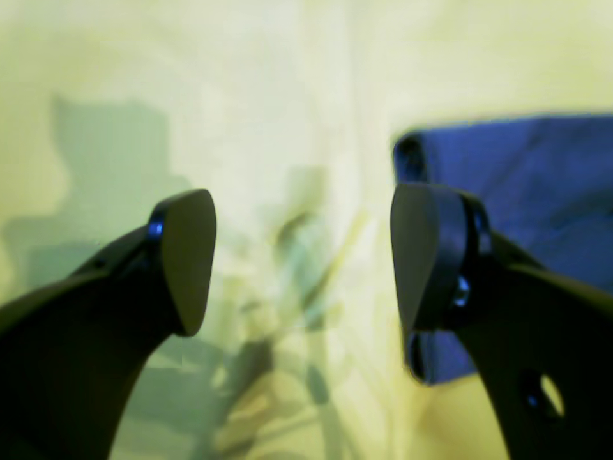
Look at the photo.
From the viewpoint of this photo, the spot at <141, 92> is 153 millimetres away.
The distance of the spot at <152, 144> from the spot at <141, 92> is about 23 millimetres.
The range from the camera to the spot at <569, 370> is 57 millimetres.
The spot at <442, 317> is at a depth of 85 millimetres.
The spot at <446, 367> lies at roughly 193 millimetres from the camera.
